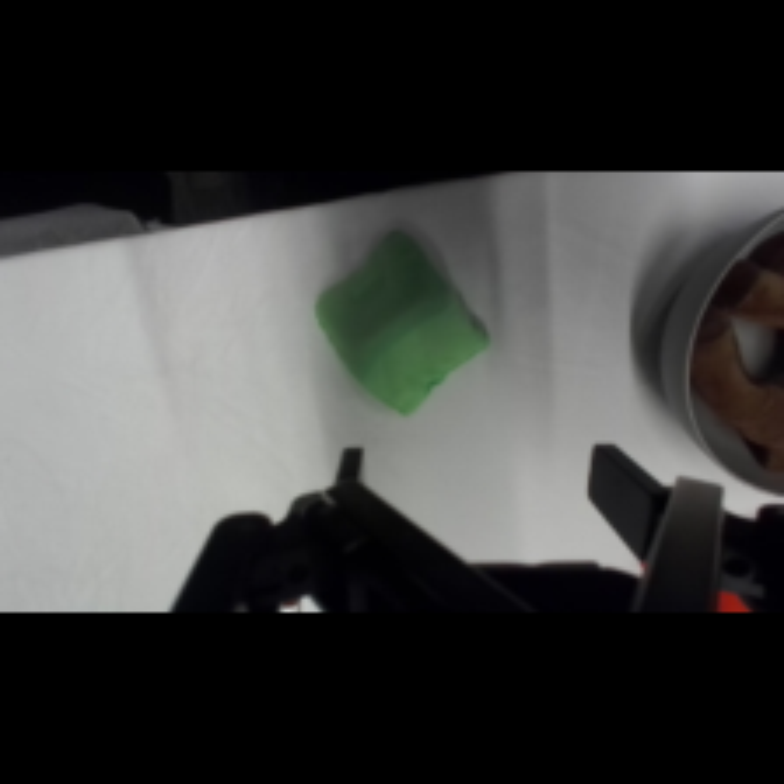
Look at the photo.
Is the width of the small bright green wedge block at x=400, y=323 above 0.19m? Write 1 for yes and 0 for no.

0

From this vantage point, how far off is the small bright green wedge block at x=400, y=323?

~0.256m

